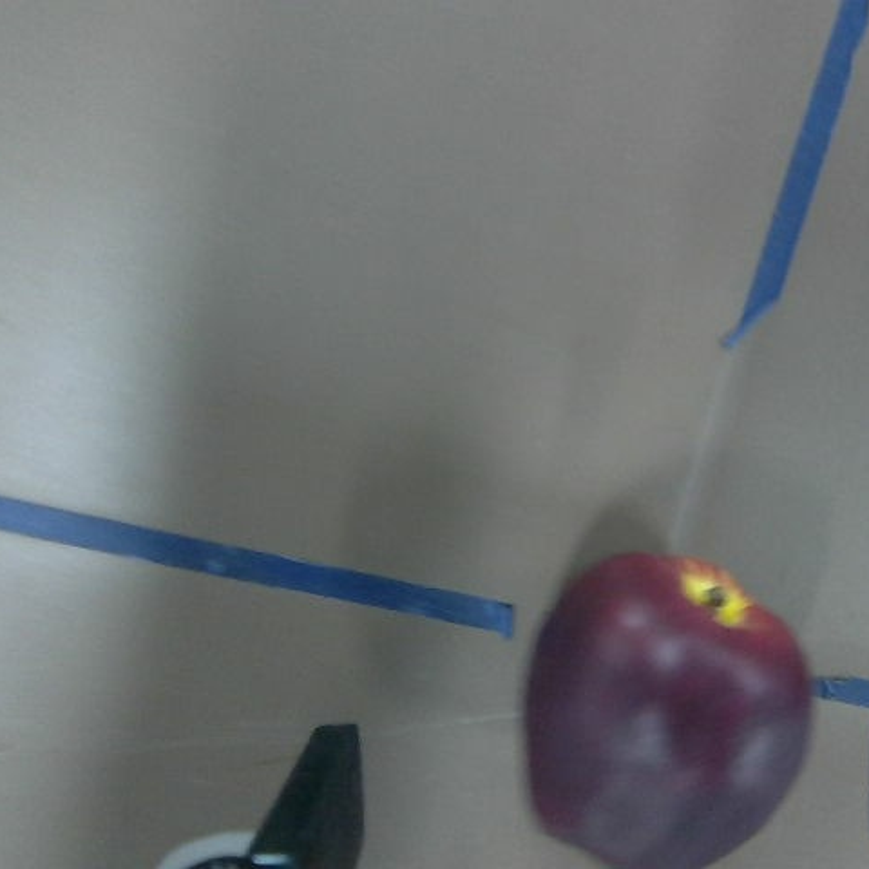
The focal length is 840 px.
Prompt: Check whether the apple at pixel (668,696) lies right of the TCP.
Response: Yes

